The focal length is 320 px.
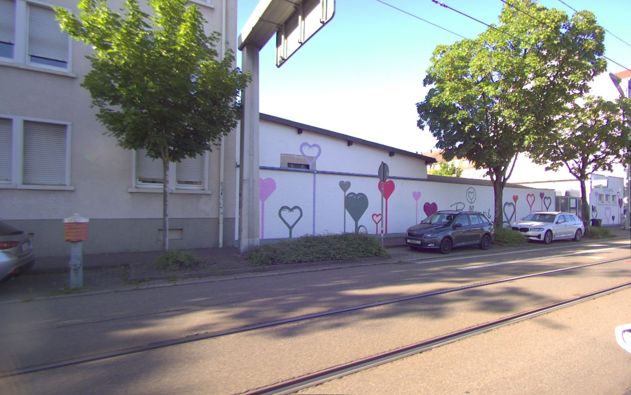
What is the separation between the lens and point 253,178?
962 centimetres

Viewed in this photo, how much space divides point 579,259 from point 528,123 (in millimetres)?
8672

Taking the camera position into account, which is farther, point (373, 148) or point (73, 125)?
point (373, 148)

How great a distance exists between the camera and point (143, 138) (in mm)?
7118

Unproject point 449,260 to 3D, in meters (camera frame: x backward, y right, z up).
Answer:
(-9.57, 3.88, -1.72)

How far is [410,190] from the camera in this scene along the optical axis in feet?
53.0

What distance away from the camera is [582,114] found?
60.0 feet

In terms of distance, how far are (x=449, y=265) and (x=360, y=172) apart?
23.1 ft

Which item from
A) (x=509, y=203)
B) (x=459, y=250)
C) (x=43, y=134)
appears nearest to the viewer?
(x=43, y=134)

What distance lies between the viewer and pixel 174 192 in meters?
10.6

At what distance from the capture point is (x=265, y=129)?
12.6 m

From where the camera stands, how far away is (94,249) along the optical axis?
951cm

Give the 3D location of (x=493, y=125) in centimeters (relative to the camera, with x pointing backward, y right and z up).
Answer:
(-1500, 813, 330)

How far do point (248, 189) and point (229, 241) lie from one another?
2786 millimetres

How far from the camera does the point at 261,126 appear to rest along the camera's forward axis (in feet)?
40.9

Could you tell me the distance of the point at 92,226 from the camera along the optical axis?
31.1 ft

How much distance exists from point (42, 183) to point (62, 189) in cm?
46

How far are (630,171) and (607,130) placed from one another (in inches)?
784

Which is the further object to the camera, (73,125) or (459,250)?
(459,250)

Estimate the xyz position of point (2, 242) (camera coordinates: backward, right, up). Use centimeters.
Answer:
(-603, -588, -76)

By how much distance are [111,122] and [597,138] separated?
25614 millimetres

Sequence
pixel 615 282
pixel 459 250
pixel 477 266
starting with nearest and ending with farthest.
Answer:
pixel 615 282, pixel 477 266, pixel 459 250

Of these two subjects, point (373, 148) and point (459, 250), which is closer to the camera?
point (459, 250)
